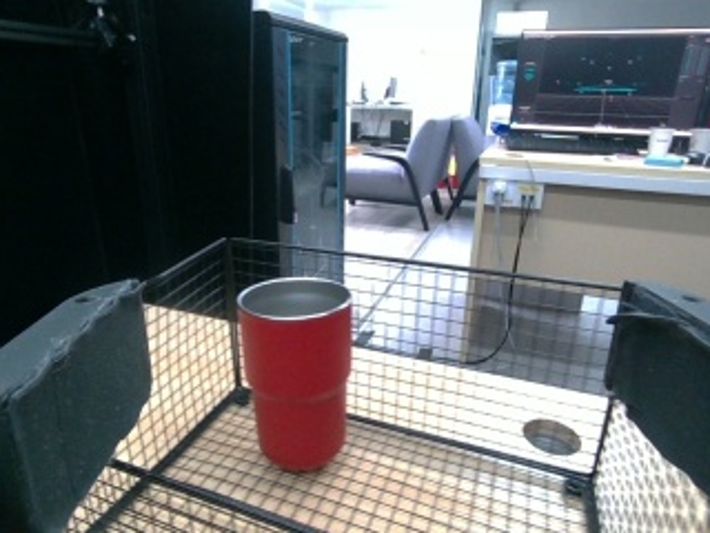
### Give me the direct distance from the cup at column 296, row 371 to the desk at column 644, row 209. (Unit: m)
Estimated: 1.46 m.

### What distance is there between the basket floor at column 422, row 467 and the small dark disc at column 551, row 436 (m)?
Best guess: 0.14 m.

### What's the camera depth reading for the small dark disc at column 551, row 436 (m)?
It's 0.45 m away.

### which is nearer, point column 65, row 101 or point column 404, row 411
The nearer one is point column 404, row 411.

### Is the distance from the camera to the cup at column 296, row 371 greater than the distance to the basket floor at column 422, row 467? (yes/no)
No.

### Depth to the desk at column 644, row 209, please. (Unit: m)
Approximately 1.45 m.

### Point column 629, row 103 vs point column 249, row 423: is the first one nearer the camera? (yes/no)
No.

